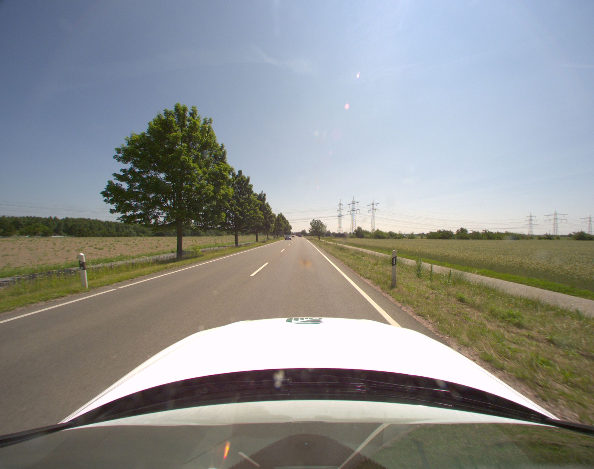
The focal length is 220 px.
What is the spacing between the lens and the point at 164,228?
55.3 feet

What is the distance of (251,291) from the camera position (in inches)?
241

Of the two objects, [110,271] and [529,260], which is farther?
[529,260]

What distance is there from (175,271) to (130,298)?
429 cm

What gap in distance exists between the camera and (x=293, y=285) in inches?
261

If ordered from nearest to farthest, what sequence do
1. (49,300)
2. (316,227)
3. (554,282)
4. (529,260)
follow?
1. (49,300)
2. (554,282)
3. (529,260)
4. (316,227)

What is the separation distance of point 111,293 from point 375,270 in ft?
29.9

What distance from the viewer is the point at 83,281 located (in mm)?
8136

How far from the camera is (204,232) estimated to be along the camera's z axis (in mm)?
17854

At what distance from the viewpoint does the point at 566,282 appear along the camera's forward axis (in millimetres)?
10440

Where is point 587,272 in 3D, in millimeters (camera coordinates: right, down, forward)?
(12930, 1768, 10029)

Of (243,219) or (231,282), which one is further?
(243,219)

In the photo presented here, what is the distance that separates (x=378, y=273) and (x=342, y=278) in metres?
1.88

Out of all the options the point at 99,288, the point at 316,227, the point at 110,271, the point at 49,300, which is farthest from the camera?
the point at 316,227

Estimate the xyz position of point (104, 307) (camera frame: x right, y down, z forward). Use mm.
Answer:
(-4212, 1580, 4764)

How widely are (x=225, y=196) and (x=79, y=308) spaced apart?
12982 mm

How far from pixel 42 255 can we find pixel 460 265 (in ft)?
133

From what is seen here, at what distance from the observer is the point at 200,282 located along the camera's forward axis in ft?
23.7

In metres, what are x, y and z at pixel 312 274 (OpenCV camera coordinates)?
(0.42, 1.57, 8.66)

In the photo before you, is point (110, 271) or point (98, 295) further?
point (110, 271)

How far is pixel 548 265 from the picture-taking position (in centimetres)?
1205

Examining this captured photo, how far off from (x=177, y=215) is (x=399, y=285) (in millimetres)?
12765

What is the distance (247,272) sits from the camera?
30.4 feet
